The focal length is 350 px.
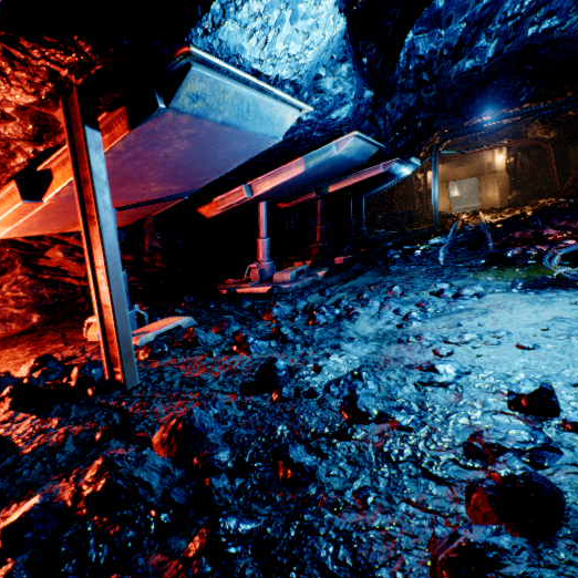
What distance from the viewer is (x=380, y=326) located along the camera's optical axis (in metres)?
3.68

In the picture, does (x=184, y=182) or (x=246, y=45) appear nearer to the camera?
(x=246, y=45)

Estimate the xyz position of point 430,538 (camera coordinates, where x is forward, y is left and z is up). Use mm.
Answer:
(1248, -459, -814)

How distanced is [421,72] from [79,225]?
5820mm

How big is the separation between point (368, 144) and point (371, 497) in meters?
5.32

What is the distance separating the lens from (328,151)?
504 cm

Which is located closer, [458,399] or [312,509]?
[312,509]

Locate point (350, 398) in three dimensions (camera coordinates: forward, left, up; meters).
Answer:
(2.12, -0.35, -0.62)

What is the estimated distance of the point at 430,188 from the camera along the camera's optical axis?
24.5 m

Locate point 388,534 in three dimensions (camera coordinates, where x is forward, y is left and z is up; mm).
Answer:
(1310, -339, -845)

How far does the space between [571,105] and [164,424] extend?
48.7ft

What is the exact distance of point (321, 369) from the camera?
2.57m

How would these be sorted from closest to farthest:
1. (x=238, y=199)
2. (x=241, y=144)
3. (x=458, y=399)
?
(x=458, y=399) → (x=241, y=144) → (x=238, y=199)

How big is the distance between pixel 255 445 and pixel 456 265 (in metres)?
5.78

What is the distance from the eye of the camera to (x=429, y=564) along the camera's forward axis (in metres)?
1.19

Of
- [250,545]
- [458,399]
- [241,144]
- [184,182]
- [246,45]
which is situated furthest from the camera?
[184,182]

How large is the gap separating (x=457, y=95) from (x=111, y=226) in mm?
11120

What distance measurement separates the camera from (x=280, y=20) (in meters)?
2.34

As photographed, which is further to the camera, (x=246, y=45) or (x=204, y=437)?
(x=246, y=45)

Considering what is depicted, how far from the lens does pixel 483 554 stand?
1.05 meters

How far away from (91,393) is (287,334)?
1579mm

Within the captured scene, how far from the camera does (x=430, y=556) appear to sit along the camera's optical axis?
1.21 meters

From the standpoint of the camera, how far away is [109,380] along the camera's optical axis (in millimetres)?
2585
